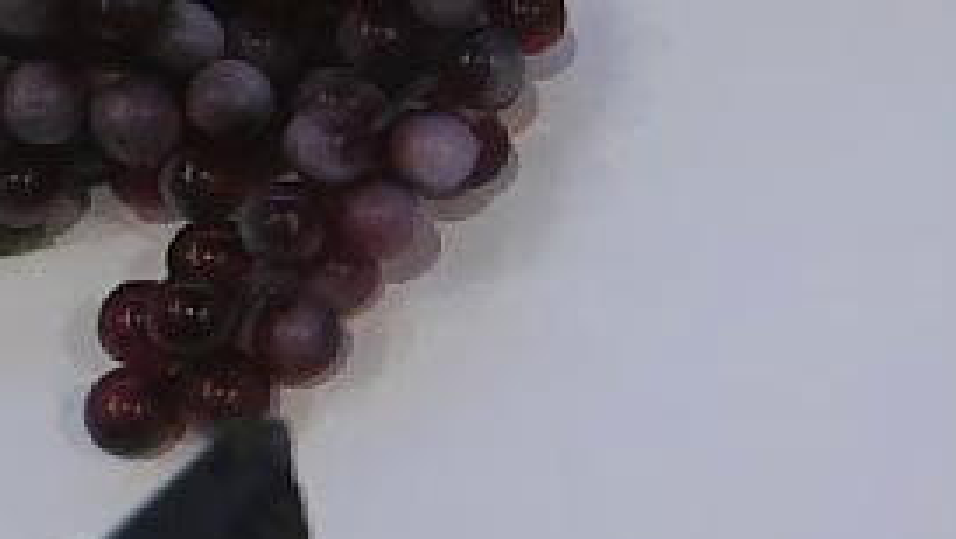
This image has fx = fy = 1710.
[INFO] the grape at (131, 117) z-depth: 15 inches
